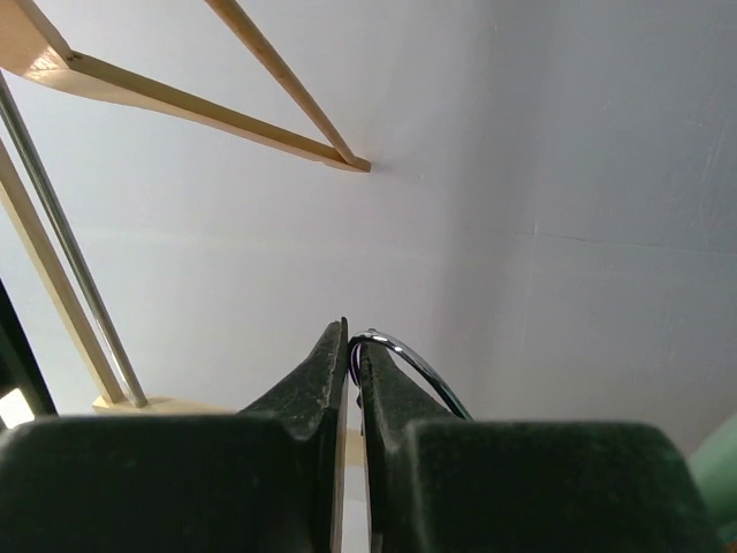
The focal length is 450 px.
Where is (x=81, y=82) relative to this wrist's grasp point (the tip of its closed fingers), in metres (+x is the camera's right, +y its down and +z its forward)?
(-0.153, -0.128, 0.099)

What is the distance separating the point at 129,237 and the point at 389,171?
0.342 meters

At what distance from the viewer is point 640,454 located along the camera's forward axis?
0.105 ft

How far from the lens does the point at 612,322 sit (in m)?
0.419

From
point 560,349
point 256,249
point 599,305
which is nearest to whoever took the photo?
point 599,305

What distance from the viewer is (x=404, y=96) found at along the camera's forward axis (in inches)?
15.22

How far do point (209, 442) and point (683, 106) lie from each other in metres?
0.407

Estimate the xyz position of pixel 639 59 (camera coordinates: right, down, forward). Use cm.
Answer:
(20.1, -15.9, 32.1)

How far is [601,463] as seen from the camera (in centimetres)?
3.2

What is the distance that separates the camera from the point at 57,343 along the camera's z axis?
688 mm

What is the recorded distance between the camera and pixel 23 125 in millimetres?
276

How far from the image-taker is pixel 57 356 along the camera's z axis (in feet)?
2.315

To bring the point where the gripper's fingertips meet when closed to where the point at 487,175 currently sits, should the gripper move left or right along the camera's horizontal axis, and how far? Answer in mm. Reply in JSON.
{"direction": "right", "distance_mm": 114}

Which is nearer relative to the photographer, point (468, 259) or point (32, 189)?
point (32, 189)

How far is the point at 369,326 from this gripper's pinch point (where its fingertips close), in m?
0.365

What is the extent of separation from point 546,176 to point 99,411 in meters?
0.441

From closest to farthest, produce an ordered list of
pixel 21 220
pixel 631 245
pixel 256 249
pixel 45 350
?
pixel 21 220, pixel 631 245, pixel 256 249, pixel 45 350

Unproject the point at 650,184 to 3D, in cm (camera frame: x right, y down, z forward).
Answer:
(23.1, -7.5, 35.6)

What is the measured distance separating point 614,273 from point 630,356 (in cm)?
9.1

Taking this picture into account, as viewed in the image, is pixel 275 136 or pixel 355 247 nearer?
pixel 275 136

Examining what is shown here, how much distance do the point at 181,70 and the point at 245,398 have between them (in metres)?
0.420

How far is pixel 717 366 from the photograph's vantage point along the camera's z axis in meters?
0.404

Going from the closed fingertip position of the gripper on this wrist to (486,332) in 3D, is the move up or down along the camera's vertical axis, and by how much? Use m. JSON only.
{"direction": "down", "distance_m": 0.036}

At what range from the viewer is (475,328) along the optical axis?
0.471 metres

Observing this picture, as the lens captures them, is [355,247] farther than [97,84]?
Yes

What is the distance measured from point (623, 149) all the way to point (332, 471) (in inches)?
14.87

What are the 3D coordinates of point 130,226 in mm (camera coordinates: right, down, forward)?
(-278, -64, 543)
